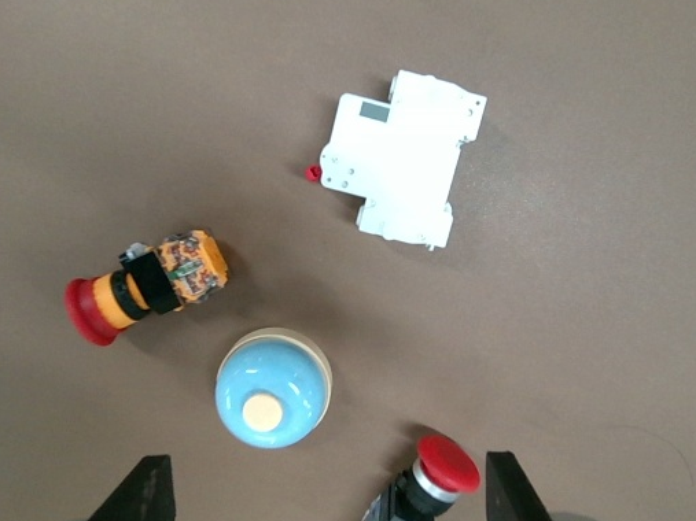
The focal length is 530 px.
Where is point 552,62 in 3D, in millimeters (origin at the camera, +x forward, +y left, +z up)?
(272, -106, 103)

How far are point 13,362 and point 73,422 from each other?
0.049 meters

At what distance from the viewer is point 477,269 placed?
0.289m

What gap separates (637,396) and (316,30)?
10.58 inches

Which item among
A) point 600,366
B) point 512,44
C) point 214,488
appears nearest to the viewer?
point 512,44

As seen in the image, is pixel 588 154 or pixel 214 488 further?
pixel 214 488

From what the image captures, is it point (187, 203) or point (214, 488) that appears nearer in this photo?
point (187, 203)

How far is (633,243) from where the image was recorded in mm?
283

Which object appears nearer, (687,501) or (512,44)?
(512,44)

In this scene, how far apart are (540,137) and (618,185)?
0.050m

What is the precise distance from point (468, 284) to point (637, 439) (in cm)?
13.7

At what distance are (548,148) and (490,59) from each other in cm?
5.5

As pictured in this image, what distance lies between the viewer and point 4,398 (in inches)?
12.29

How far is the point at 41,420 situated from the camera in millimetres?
314

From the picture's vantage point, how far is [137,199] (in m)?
0.291

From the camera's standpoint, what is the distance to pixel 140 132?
0.938 ft

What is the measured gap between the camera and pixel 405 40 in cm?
27.3

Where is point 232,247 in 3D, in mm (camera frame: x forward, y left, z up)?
(294, 63, 7)

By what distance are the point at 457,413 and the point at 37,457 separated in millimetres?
250

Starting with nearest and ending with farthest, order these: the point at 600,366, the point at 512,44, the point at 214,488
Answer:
the point at 512,44
the point at 600,366
the point at 214,488

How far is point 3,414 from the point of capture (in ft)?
1.030

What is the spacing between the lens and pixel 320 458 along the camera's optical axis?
311 millimetres

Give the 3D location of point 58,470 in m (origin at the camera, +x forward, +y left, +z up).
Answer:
(0.318, 0.173, -0.126)
